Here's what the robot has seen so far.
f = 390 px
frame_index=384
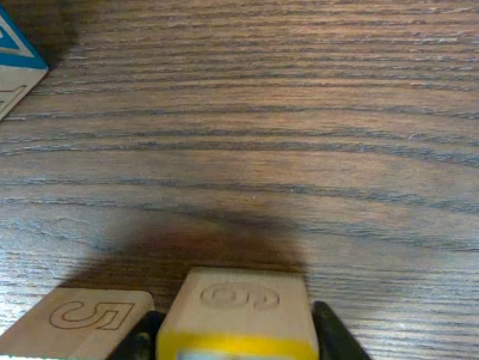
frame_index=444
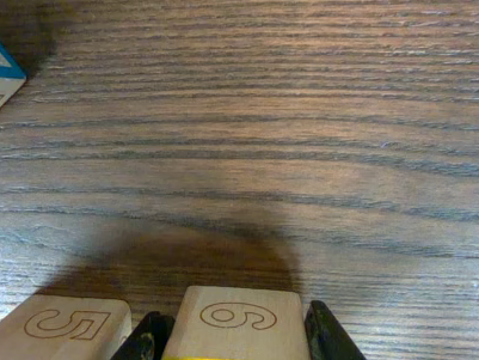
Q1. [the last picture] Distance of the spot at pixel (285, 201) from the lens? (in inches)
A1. 3.9

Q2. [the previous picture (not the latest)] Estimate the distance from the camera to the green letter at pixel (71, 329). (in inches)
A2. 3.5

